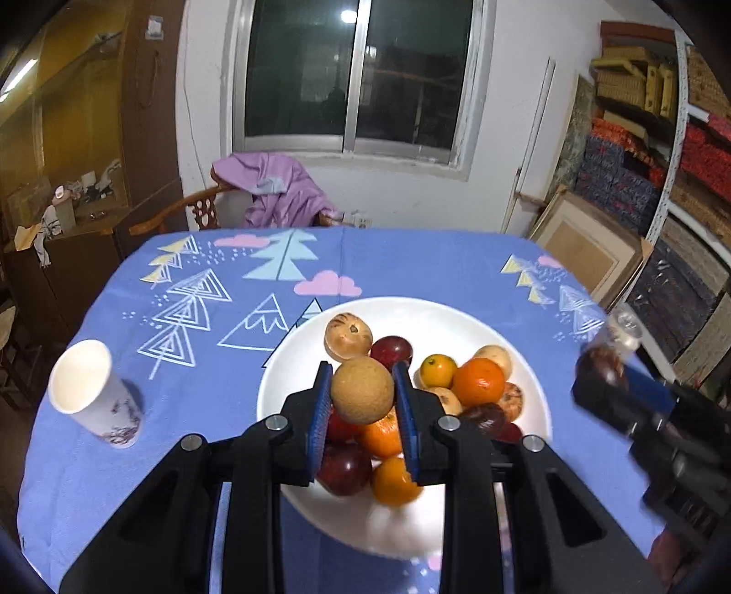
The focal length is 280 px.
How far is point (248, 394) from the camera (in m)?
0.236
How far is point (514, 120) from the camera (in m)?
1.003
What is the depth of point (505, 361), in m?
0.247
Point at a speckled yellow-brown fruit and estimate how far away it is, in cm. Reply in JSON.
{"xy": [361, 390], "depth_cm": 10.3}
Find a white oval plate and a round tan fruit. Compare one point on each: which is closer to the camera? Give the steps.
White oval plate: pixel (410, 531), depth ≈ 14.8 cm
Round tan fruit: pixel (348, 337), depth ≈ 25.7 cm
Comparison: 14.8 < 25.7
Answer: white oval plate
